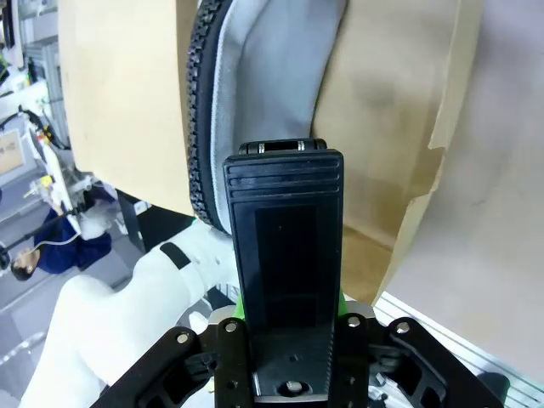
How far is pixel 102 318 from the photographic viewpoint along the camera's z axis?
36.1cm

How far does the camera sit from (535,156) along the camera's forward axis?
151 millimetres

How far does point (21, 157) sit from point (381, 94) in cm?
306.4

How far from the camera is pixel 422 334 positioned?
0.301ft

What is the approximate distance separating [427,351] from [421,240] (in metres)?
0.18

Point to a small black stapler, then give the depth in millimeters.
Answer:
(285,255), 96 millimeters

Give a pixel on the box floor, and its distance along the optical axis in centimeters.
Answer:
(382,110), 21.4 centimeters

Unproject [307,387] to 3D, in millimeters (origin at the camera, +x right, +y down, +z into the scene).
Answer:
(16, 76, 119)

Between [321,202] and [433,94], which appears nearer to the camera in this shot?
[321,202]

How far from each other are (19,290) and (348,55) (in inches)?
168.02

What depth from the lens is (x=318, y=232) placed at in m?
0.09

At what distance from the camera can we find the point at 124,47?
0.728 feet

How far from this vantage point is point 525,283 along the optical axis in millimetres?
188

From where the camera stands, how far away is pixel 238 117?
0.604 feet

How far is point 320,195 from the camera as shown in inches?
3.48

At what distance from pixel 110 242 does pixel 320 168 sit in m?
2.69

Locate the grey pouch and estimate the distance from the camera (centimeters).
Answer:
[263,76], 18.3 centimeters

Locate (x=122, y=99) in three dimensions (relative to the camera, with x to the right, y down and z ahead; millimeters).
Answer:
(-139, -105, 255)

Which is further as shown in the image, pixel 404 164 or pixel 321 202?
pixel 404 164

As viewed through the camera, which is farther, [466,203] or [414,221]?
[466,203]
